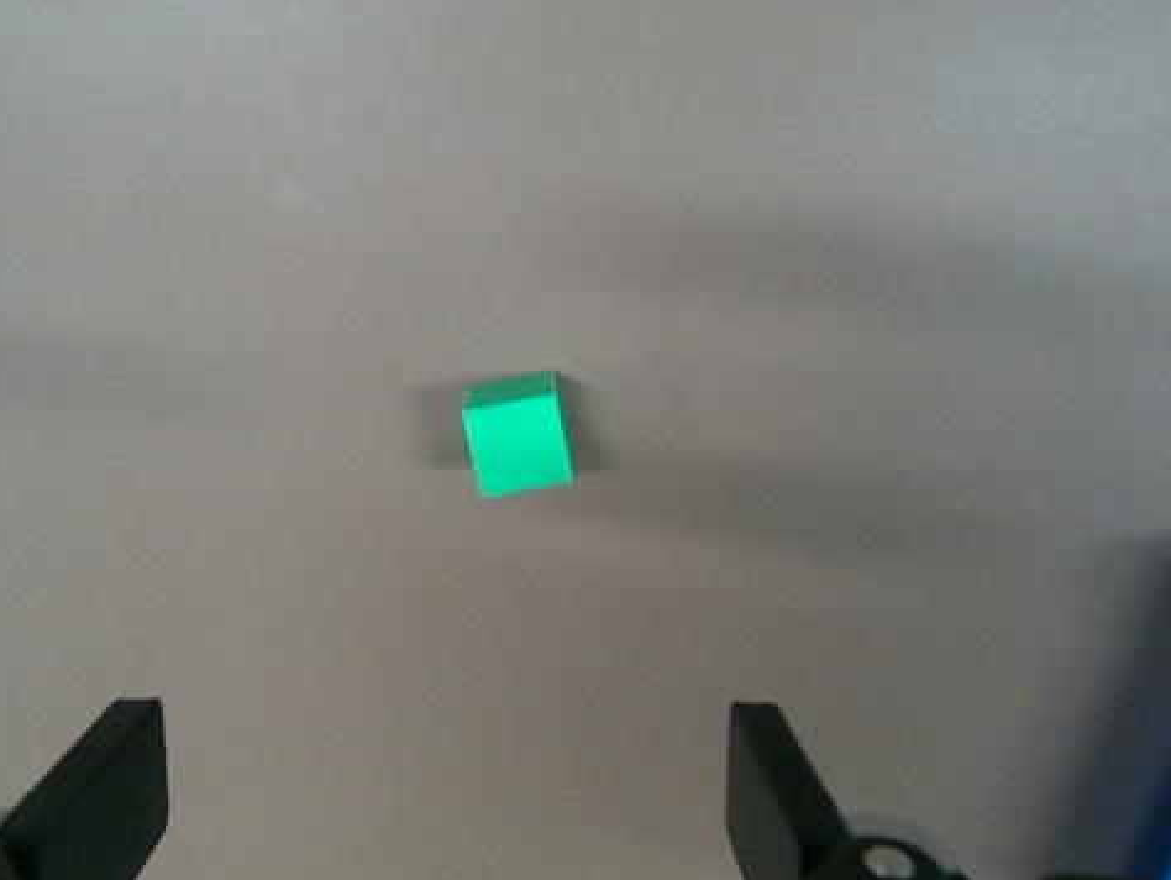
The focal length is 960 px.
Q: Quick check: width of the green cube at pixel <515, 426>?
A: 3.5 centimeters
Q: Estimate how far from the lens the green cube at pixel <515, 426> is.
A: 35.2 centimeters
